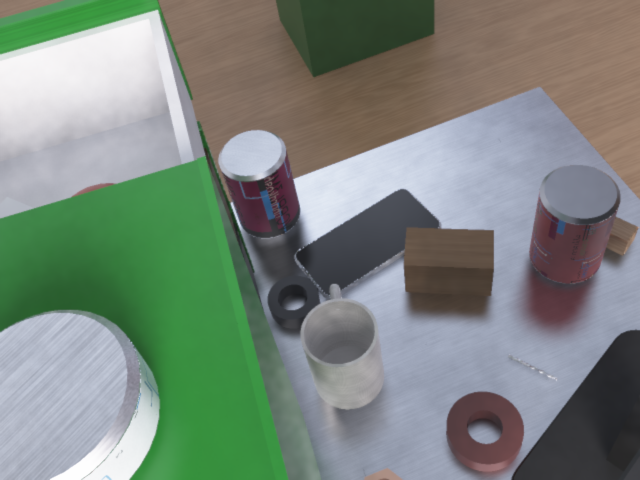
**Where along the depth axis is the block seen at (621, 236), counting from the camera?**
About 29.9 in

**What distance is the mug seen at (341, 343) from the camera at?**
About 29.3 in

**Would you say the can seen at (260, 183) is behind the spot at pixel (290, 153), depth-wise, from the camera's view?**
No

**Depth to the spot at pixel (19, 172), please.**
About 23.7 in

**Roughly how far is the block seen at (621, 236) from the spot at pixel (305, 19) in the actual scene?**
About 50.3 in

**Need the farther of the spot at pixel (305, 19) and the spot at pixel (41, 91) from the camera.**
The spot at pixel (305, 19)

